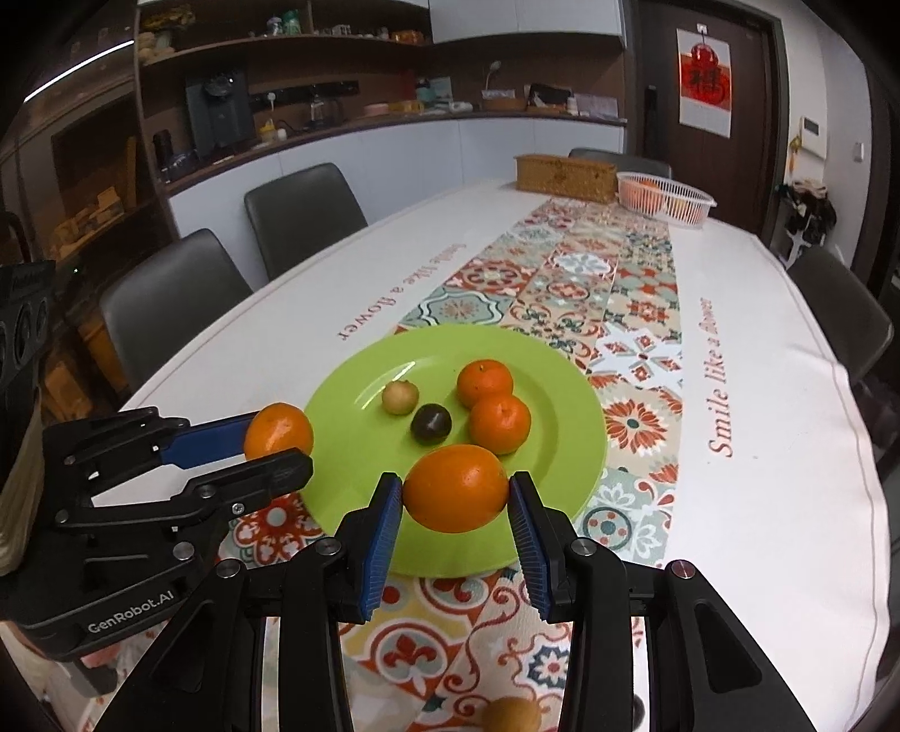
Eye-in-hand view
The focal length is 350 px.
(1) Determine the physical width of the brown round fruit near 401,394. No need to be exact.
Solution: The span of the brown round fruit near 401,394 from edge to edge is 27 millimeters.
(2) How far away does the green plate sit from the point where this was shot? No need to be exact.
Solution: In camera coordinates, the green plate has a depth of 246 millimeters.
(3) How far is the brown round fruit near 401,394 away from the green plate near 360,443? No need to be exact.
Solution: The distance of the brown round fruit near 401,394 from the green plate near 360,443 is about 47 millimeters.
